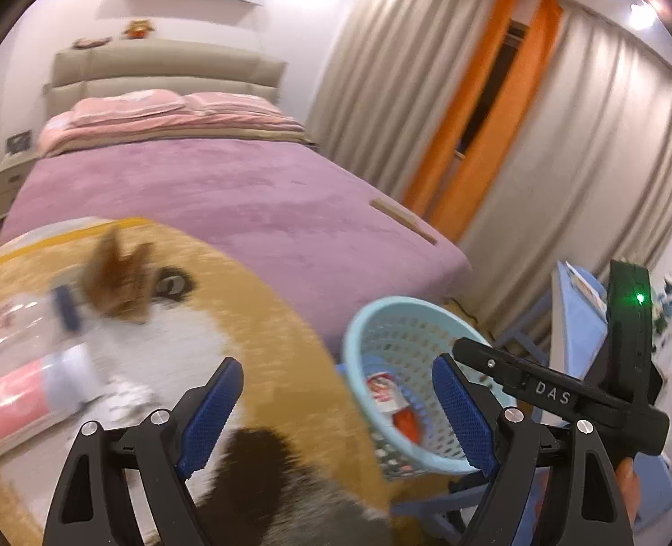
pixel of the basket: (401,304)
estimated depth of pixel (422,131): 1704 millimeters.
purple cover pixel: (230,199)
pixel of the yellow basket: Not in the image.
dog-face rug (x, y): (266,312)
